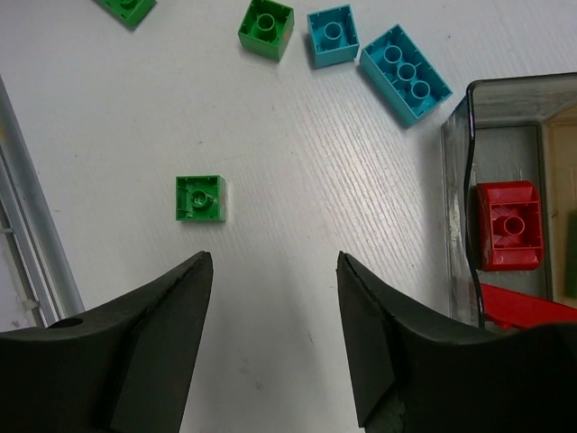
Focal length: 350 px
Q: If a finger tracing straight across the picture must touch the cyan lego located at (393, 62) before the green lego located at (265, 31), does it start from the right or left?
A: Right.
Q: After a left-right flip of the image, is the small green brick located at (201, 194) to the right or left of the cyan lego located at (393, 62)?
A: Right.
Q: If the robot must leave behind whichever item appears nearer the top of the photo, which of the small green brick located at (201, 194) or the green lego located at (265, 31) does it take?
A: The small green brick.
